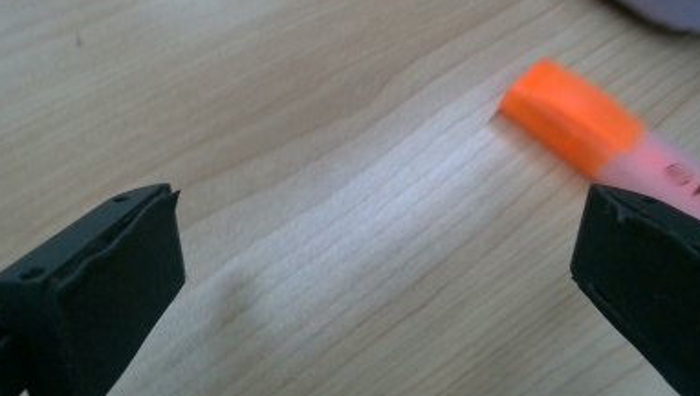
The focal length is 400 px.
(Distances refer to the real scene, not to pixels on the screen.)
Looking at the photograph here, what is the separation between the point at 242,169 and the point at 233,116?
0.072 ft

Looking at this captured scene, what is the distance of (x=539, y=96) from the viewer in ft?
0.43

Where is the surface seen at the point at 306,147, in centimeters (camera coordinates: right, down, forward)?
(-1.5, -1.7, 13.8)

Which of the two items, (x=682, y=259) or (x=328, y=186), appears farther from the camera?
(x=328, y=186)

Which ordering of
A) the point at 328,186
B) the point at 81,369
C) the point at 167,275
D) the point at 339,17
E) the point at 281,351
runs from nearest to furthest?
the point at 81,369
the point at 167,275
the point at 281,351
the point at 328,186
the point at 339,17

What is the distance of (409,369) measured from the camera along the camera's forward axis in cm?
11.0

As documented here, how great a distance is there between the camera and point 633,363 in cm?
11.2

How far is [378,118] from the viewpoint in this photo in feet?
0.47

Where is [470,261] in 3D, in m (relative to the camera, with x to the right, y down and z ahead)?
(0.037, 0.020, 0.123)

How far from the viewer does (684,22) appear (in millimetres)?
152

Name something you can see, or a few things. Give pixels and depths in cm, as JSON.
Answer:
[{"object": "highlighter", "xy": [605, 143], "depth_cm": 12.5}]

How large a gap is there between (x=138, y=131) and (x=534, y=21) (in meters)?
0.16

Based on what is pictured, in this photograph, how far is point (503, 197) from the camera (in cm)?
13.2

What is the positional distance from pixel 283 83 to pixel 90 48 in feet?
0.25

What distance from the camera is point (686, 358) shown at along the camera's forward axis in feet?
0.20

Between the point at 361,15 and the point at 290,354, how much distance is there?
13.1 cm

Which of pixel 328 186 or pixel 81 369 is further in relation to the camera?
pixel 328 186

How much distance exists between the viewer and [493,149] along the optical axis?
139 millimetres
